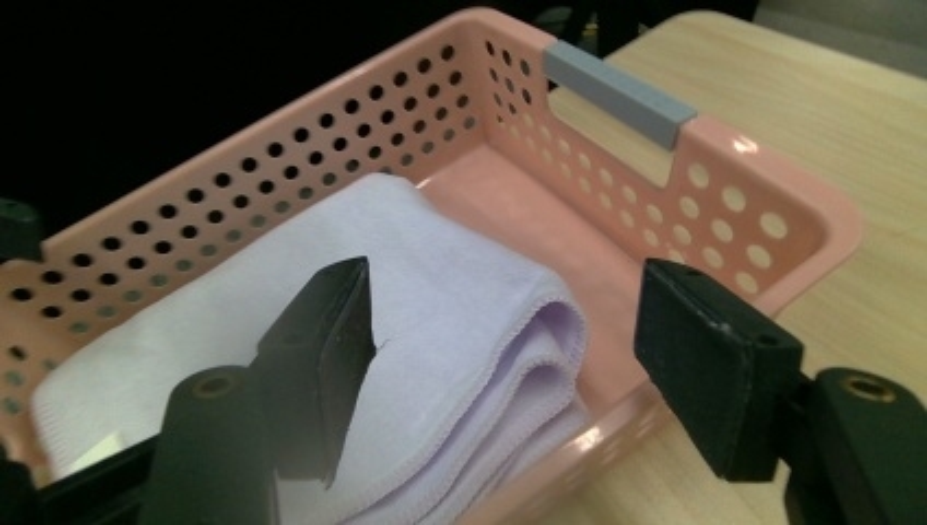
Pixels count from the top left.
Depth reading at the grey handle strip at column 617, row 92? 18.6 centimeters.
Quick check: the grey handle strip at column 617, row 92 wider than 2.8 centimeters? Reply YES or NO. NO.
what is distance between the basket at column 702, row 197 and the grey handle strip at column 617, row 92 5.2 centimeters.
